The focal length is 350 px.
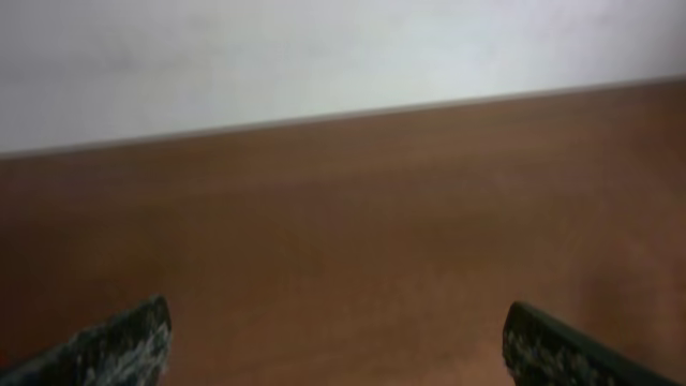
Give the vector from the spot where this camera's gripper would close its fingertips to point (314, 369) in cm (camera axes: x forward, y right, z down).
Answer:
(23.8, -2.7, 13.5)

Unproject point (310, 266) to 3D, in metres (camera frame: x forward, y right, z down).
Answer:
(0.409, -0.039, 0.085)

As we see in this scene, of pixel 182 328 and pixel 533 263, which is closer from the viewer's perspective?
pixel 182 328

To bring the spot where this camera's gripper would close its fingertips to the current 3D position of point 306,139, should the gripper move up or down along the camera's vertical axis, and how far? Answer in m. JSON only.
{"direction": "up", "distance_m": 0.120}

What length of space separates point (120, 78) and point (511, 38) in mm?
609

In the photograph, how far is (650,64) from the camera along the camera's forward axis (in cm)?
68.6

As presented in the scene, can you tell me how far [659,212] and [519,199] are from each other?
19.2 cm

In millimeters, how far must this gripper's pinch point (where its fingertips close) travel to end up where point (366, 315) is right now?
293

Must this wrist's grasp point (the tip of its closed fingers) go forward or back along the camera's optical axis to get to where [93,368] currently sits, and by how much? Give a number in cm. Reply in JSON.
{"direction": "back", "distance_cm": 3.0}

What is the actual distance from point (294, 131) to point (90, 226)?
31.3cm

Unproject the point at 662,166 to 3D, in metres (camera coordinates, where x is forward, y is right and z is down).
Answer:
(0.541, 0.502, -0.043)

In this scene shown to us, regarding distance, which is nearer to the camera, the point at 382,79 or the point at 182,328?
the point at 182,328

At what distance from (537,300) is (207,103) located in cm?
52.7

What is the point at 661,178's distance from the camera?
52.2 cm

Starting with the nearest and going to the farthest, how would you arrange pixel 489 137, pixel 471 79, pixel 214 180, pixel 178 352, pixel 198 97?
pixel 178 352 < pixel 214 180 < pixel 198 97 < pixel 489 137 < pixel 471 79

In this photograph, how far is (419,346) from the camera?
35.0 centimetres

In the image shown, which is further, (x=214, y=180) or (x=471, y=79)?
(x=471, y=79)

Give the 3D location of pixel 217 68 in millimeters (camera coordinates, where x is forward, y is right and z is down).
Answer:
(506, -185, -184)

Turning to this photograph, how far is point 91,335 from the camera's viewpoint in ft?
0.226

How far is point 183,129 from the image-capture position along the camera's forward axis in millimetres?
568

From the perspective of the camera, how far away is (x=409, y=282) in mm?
398

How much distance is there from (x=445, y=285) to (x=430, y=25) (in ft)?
1.263

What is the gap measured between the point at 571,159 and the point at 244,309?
1.739ft

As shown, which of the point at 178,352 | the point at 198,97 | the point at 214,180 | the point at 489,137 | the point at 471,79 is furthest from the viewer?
the point at 471,79

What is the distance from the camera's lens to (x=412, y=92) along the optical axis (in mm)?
613

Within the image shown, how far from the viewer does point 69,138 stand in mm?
537

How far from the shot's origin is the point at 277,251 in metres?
0.422
